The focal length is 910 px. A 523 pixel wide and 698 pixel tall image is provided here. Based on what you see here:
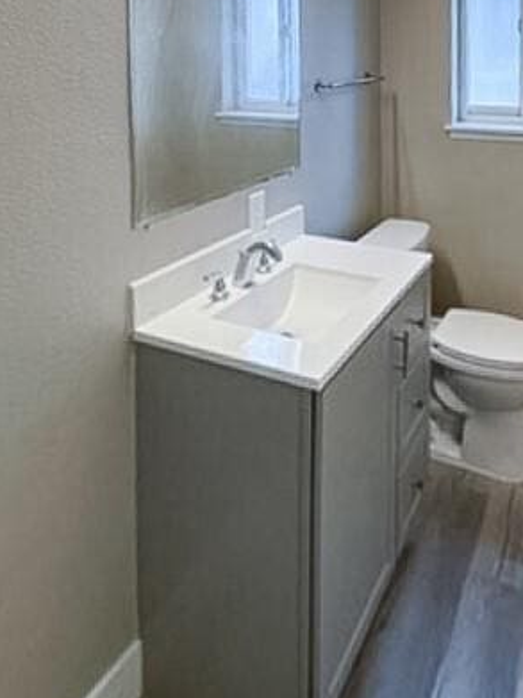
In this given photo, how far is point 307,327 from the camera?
2412mm

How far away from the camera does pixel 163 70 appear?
1.99 m

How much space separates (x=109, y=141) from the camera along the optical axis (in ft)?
5.92

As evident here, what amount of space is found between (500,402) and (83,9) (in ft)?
6.19

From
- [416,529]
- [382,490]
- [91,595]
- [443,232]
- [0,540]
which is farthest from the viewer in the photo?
[443,232]

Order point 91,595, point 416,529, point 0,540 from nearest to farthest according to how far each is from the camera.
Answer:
point 0,540 → point 91,595 → point 416,529

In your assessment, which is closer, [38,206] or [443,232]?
[38,206]

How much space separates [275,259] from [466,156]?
149 centimetres

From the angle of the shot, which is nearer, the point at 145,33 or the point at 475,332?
the point at 145,33

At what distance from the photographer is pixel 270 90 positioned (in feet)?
8.52

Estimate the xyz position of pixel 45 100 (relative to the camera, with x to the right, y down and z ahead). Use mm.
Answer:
(-368, -422, 1599)

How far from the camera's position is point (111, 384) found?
73.2 inches

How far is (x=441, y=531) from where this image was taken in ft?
9.04

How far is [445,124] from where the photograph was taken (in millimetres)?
3609

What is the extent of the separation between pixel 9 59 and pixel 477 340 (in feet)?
6.54

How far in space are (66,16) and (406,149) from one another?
89.4 inches

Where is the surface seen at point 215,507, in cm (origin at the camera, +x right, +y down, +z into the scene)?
(-9, 32, 184)

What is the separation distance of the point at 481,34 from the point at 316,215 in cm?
113

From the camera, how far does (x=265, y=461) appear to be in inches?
68.9

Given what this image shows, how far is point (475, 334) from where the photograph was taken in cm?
313

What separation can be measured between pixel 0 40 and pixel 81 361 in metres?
0.58

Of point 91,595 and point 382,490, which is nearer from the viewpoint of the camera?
point 91,595

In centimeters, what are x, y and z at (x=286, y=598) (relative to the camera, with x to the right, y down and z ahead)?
(5, 49, 176)
